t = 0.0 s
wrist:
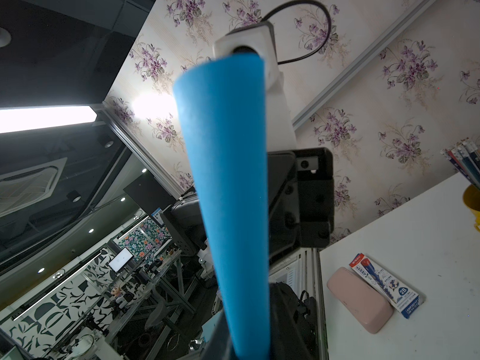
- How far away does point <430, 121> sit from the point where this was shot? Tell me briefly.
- The camera is separated from point <430, 121> by 538 mm.
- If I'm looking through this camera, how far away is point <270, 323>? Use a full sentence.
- From where the picture was taken, point <270, 323> is about 72 mm away.
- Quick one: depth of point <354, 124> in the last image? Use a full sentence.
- The z-distance from the camera to point <354, 124> in the last image is 597 mm.
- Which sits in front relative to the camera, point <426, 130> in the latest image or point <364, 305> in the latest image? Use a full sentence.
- Of point <426, 130> in the latest image and point <364, 305> in the latest image, the one in front from the camera's view is point <364, 305> in the latest image.
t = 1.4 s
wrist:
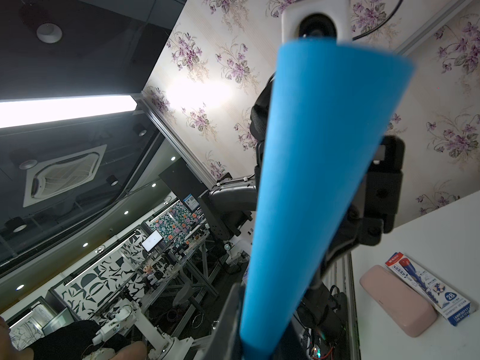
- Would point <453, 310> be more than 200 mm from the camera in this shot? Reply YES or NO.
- YES.
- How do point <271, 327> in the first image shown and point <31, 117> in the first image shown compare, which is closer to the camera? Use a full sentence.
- Comparing how far point <271, 327> in the first image shown and point <31, 117> in the first image shown are from the camera, the nearer is point <271, 327> in the first image shown.
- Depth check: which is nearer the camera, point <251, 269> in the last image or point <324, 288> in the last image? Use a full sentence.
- Between point <251, 269> in the last image and point <324, 288> in the last image, the lens is nearest to point <251, 269> in the last image.
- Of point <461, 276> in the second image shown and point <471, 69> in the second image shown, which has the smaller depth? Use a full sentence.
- Of point <461, 276> in the second image shown and point <471, 69> in the second image shown, the one in front from the camera's view is point <461, 276> in the second image shown.
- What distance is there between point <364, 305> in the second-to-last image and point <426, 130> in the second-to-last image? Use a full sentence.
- A string stretched from point <364, 305> in the second-to-last image to point <426, 130> in the second-to-last image would measure 484 mm.
